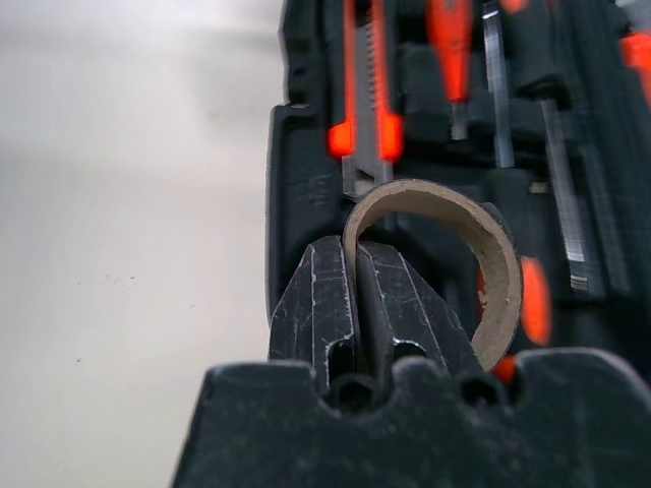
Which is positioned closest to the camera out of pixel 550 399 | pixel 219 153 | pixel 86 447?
pixel 550 399

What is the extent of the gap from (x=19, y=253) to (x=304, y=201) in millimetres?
112

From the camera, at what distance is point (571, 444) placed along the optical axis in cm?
4.8

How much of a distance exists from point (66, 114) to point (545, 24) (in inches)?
8.47

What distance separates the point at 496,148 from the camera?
0.160 meters

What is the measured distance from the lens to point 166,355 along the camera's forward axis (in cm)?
14.6

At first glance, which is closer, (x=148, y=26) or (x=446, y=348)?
(x=446, y=348)

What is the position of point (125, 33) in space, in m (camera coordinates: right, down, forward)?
(-0.099, -0.106, 0.197)

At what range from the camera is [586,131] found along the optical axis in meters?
0.162

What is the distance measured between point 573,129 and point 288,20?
0.438ft

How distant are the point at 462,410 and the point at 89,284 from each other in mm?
147

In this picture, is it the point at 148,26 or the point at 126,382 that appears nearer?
the point at 126,382

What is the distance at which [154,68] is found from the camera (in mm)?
192

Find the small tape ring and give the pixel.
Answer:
[438,216]

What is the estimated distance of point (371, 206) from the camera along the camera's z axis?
4.33 inches

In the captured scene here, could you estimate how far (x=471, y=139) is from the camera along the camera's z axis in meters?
0.158

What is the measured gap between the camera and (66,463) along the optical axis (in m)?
0.130

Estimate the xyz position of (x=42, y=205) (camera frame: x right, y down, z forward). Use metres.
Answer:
(-0.114, -0.015, 0.159)
